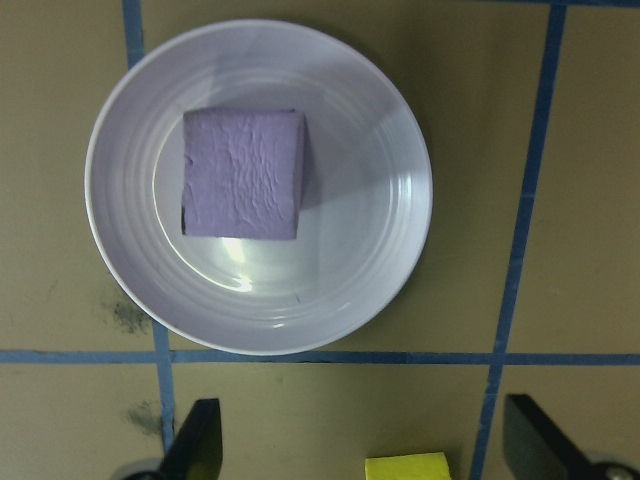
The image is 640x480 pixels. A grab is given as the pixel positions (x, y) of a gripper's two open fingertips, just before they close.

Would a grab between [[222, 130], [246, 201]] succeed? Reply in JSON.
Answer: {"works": false, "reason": "too_narrow"}

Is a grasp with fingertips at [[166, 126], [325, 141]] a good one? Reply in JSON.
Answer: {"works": true}

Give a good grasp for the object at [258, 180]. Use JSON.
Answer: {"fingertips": [[173, 164], [317, 169]]}

